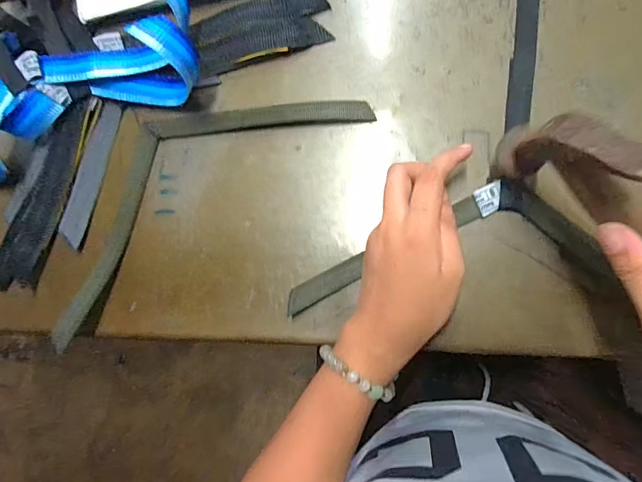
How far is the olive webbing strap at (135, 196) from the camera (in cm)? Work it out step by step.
Endpoints: (51, 339), (370, 104)
Actual span: about 32.4 cm
Apparent span = sqrt((370 - 51)^2 + (339 - 104)^2) = 396 px
Focal length: about 390 px
Depth = focal length * actual span / apparent span = 390 * 32.4 / 396 = 31.9 cm
